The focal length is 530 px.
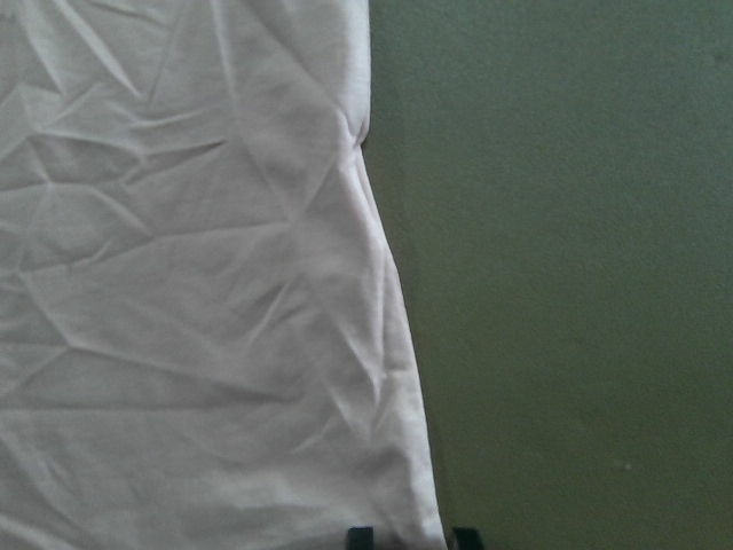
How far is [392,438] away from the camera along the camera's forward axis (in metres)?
0.155

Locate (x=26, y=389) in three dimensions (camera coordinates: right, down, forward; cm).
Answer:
(-10.3, 3.5, 15.9)

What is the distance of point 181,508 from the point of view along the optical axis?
0.155m

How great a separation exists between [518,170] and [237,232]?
88 millimetres

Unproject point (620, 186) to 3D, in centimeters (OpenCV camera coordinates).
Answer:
(7.7, -2.6, 16.1)

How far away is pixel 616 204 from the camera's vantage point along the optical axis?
0.526 ft

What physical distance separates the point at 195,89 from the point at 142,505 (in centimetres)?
12.7

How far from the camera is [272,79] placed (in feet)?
0.541

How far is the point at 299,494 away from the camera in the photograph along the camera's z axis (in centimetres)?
15.5

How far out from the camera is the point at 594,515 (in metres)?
0.153

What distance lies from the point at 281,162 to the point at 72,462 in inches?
4.30

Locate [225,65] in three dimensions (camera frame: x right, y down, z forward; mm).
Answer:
(-45, -65, 166)

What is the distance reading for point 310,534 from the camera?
0.154m

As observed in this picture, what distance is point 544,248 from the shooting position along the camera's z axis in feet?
0.524

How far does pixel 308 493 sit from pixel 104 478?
61 mm

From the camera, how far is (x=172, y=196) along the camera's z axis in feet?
0.535

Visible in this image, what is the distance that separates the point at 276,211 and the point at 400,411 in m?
0.071

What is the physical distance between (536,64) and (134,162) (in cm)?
12.8
